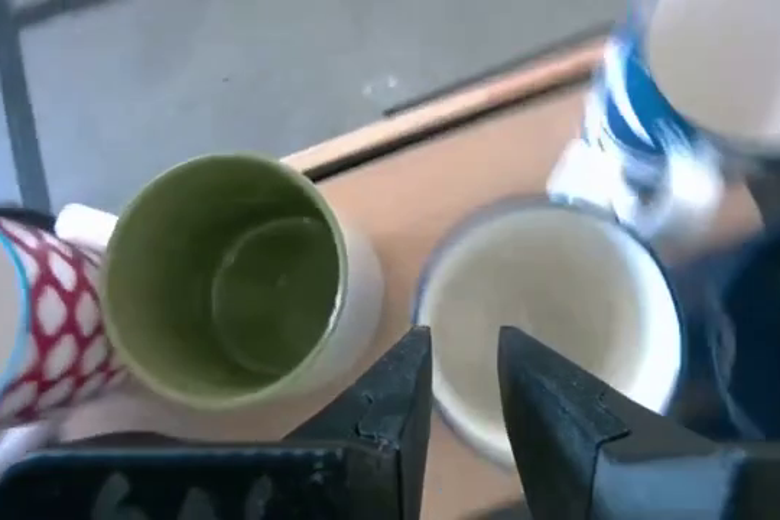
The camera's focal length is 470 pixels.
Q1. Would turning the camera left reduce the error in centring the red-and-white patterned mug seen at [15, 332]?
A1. Yes

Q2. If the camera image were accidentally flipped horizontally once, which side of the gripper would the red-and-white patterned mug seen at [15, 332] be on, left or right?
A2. Right

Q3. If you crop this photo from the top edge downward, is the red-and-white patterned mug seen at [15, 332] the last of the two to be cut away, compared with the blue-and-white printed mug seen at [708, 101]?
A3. Yes

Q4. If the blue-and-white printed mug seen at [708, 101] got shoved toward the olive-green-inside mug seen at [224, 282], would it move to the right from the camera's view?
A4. No

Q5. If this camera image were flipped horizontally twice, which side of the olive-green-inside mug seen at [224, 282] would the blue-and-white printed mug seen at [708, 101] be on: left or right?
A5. Right

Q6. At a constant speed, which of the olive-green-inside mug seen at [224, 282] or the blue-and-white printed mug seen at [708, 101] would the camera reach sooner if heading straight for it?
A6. The blue-and-white printed mug

